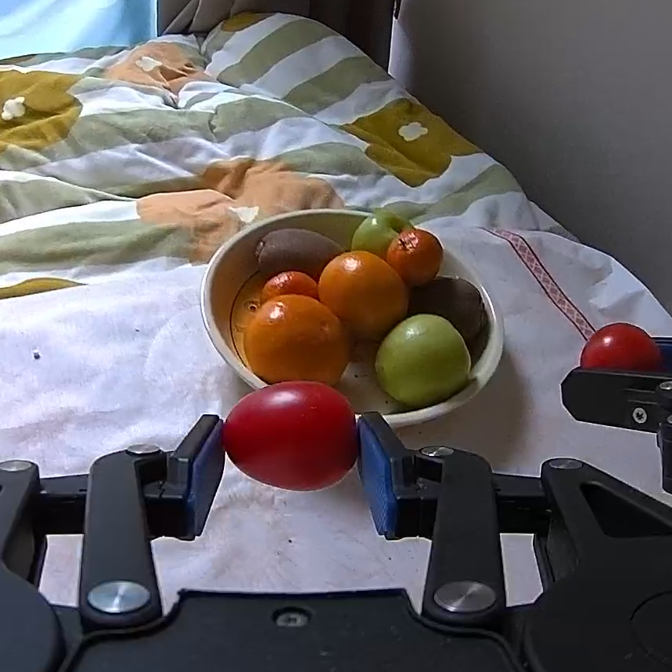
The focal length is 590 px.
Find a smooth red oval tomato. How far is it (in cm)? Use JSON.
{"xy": [290, 432], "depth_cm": 14.4}
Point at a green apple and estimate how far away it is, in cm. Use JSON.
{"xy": [420, 361], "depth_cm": 32.8}
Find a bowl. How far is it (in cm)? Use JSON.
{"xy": [233, 284], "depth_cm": 40.7}
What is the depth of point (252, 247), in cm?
42.7
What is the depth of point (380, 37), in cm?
144.6
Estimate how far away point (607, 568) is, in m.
0.060
